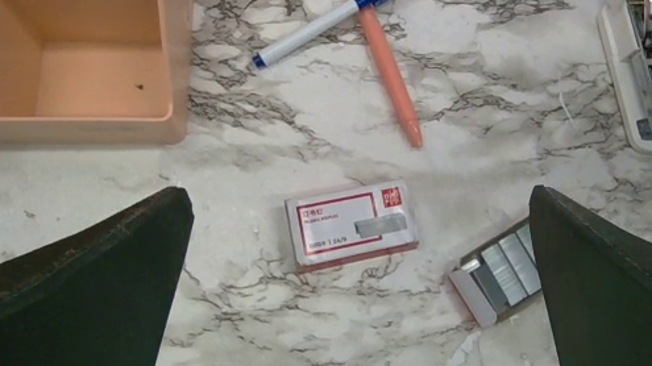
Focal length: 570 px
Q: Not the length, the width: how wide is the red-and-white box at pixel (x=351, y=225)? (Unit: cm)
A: I'd say 3.7 centimeters.
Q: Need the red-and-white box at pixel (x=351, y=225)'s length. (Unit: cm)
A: 6.6 centimeters, roughly.
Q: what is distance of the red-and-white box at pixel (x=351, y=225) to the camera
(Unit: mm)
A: Its depth is about 310 millimeters.
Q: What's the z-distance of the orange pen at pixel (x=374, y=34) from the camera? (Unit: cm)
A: Its depth is about 35.3 centimeters.
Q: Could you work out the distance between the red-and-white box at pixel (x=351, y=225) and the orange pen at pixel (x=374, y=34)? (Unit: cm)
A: 11.9 centimeters
